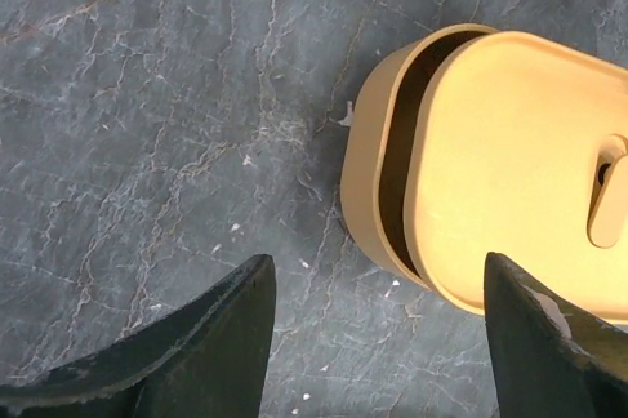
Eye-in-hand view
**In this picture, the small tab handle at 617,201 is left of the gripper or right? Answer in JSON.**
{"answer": "right"}

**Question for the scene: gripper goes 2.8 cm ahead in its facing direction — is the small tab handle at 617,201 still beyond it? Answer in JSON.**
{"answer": true}

